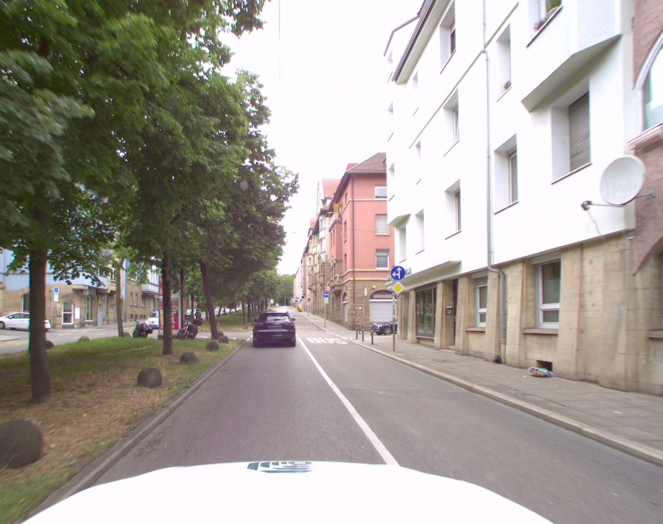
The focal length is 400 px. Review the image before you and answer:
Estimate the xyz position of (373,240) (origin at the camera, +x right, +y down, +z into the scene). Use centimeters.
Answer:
(362, -183, 3817)

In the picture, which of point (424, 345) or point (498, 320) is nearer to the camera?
point (498, 320)

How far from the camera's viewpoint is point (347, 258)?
39055 mm

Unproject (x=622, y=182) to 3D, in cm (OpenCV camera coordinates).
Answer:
(507, -132, 813)

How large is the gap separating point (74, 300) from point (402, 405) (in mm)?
35710

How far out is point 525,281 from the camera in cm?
1148

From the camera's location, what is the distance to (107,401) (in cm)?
565

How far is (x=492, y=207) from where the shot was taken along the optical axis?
13.0m

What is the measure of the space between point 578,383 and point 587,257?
2.64m

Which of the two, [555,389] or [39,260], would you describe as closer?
[39,260]

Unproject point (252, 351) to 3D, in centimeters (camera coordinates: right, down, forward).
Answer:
(-323, 357, 1534)

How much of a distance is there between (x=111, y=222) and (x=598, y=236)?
1427 centimetres

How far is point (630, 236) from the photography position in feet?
25.8

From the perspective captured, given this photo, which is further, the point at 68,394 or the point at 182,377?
the point at 182,377

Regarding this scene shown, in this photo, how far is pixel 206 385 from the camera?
26.2 feet

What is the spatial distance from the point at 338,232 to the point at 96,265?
30.2 metres

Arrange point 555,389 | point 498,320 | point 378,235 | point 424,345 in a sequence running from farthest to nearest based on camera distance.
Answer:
point 378,235
point 424,345
point 498,320
point 555,389

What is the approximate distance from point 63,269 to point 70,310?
26725mm

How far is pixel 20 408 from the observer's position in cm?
482

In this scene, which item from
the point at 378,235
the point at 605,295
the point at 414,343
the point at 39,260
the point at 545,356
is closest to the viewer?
the point at 39,260

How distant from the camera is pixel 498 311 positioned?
494 inches

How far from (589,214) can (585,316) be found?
212cm

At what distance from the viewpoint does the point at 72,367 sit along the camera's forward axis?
819 centimetres
